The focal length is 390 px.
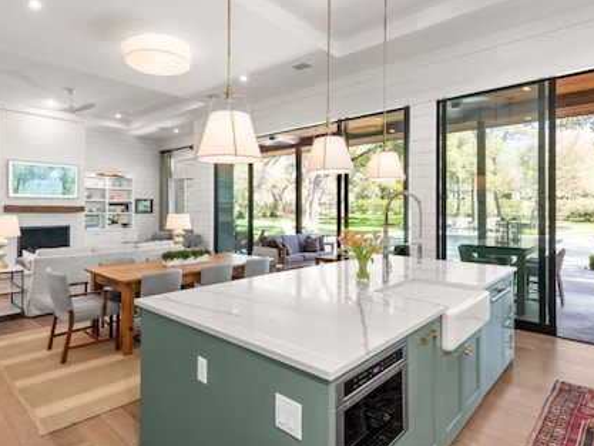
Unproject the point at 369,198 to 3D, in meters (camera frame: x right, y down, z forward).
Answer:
(1.10, -0.39, 6.18)

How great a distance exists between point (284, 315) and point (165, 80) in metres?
4.76

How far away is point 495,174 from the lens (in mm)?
4570

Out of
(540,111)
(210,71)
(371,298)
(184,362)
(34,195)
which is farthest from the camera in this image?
(34,195)

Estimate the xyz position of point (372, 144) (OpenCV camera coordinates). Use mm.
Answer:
(1122, -1198, 6009)

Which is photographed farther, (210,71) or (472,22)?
(210,71)

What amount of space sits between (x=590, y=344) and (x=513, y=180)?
5.71 ft

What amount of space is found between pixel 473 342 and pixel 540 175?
101 inches

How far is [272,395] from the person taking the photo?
1411 millimetres

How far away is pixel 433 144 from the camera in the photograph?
4825 mm

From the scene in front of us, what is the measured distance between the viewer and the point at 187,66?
10.6 feet

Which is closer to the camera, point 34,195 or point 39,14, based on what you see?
point 39,14

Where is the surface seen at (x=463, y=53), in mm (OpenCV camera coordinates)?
(1878, -1937, 4544)

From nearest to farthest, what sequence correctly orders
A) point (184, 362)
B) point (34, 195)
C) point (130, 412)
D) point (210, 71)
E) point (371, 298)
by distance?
point (184, 362), point (371, 298), point (130, 412), point (210, 71), point (34, 195)

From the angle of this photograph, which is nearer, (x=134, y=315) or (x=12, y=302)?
(x=134, y=315)

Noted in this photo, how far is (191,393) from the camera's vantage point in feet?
5.69

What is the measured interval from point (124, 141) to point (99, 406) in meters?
8.29

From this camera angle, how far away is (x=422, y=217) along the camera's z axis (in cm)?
501

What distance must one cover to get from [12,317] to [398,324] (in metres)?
4.87

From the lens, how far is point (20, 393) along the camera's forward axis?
9.04 feet

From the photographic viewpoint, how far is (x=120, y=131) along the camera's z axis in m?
9.23

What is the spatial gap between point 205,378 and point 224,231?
6.27 m

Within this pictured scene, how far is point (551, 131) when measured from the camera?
413cm
